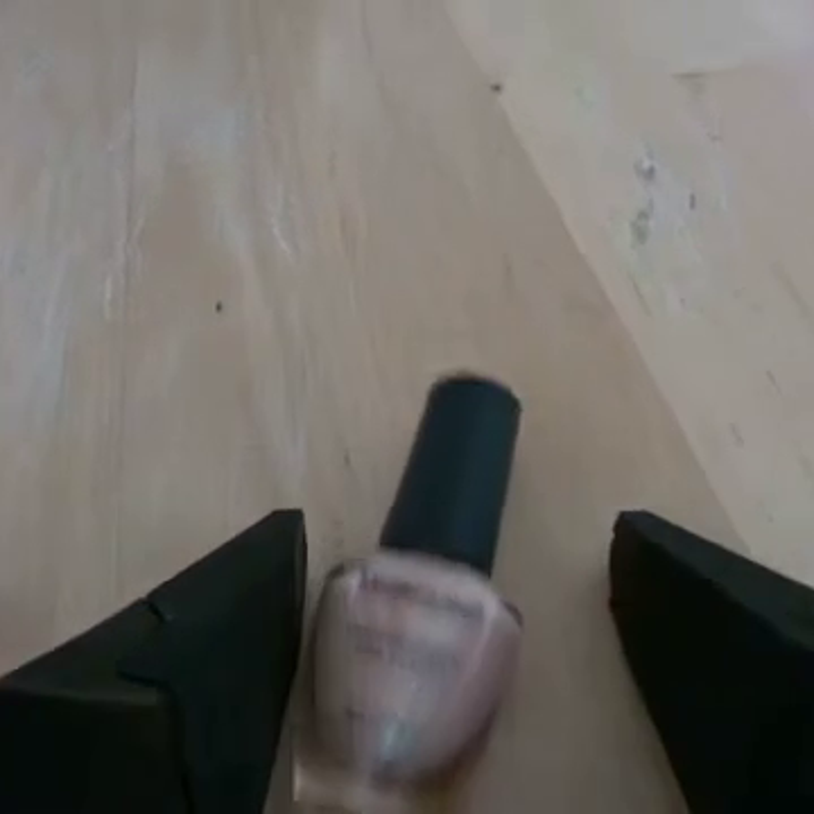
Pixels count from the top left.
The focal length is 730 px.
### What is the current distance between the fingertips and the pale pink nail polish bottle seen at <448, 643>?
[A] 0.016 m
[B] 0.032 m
B

